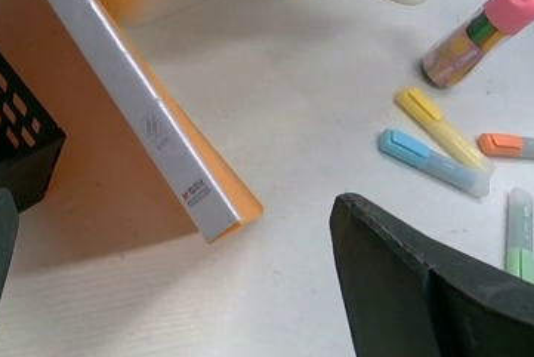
fingertips to the blue highlighter located at (x=401, y=147) (mm): 434
